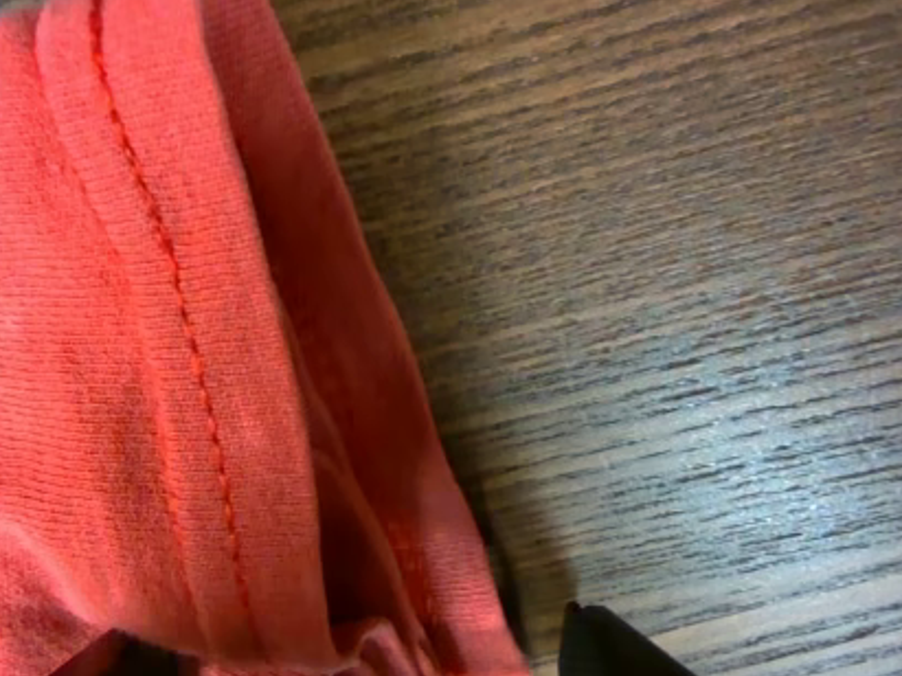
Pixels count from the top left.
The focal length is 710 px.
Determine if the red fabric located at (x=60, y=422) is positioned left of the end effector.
Yes.
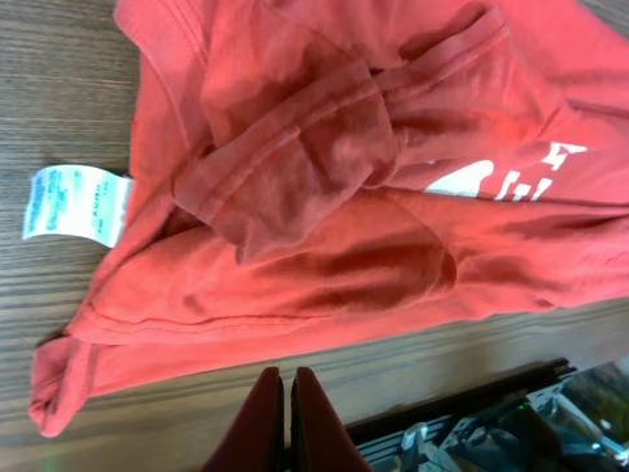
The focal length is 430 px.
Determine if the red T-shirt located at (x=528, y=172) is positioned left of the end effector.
No.
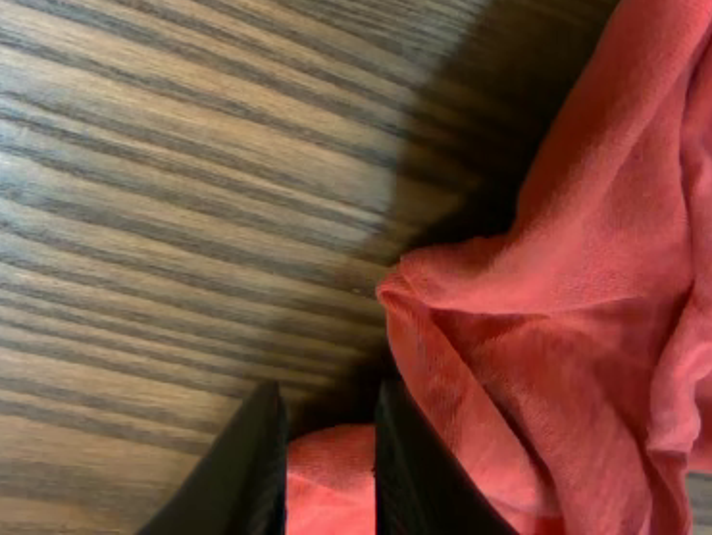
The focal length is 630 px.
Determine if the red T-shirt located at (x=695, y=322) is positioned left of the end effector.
No.
